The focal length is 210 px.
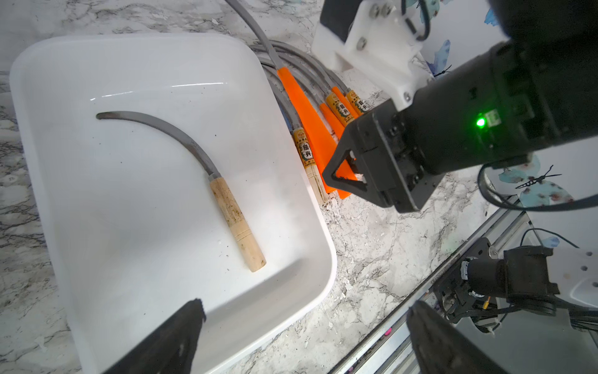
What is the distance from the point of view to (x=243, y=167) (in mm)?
324

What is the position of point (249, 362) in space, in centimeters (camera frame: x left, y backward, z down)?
(6.6, -26.6, 20.5)

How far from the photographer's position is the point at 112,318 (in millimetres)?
228

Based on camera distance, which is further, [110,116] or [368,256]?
[368,256]

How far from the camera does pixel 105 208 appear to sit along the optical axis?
0.824 ft

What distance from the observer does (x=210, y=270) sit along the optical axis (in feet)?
0.898

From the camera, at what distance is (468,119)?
110 mm

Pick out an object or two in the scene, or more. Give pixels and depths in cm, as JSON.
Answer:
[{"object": "white shallow rectangular tray", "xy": [161, 64], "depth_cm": 28.2}]

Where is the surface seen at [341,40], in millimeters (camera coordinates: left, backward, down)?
(-28, -145, -96)

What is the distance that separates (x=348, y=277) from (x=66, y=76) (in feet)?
1.443

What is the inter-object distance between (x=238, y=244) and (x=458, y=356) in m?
0.259

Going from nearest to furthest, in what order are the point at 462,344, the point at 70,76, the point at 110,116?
the point at 462,344
the point at 70,76
the point at 110,116

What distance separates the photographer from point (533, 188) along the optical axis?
1.763 ft

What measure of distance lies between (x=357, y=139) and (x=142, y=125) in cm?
30.0

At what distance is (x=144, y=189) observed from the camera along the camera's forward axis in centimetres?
27.0

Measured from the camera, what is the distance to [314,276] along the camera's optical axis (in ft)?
0.977

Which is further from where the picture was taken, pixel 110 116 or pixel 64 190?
pixel 110 116

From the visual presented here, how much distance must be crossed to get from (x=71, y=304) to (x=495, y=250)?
68.7 cm
